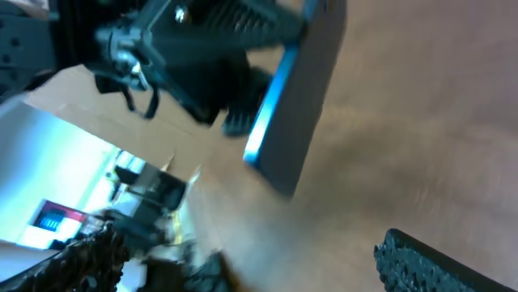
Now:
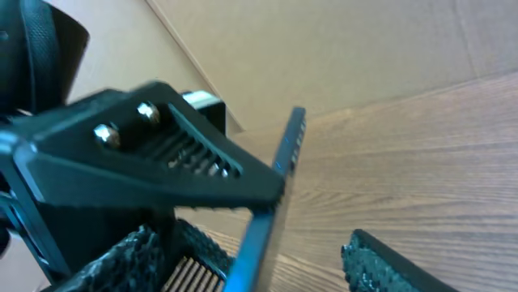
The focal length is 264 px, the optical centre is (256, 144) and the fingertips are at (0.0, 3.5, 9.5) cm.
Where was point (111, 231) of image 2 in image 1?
[210, 78]
